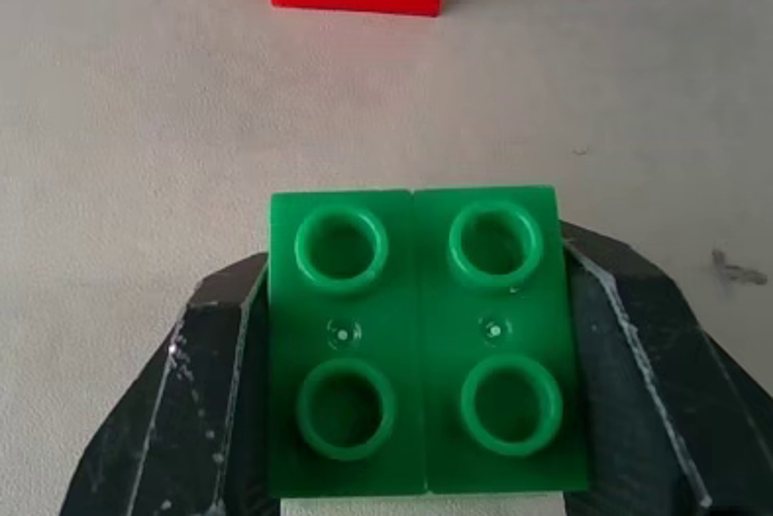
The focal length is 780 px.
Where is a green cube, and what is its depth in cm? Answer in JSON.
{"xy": [430, 340], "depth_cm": 8.3}
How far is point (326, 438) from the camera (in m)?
0.076
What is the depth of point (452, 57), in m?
0.149
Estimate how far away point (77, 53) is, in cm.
15.3
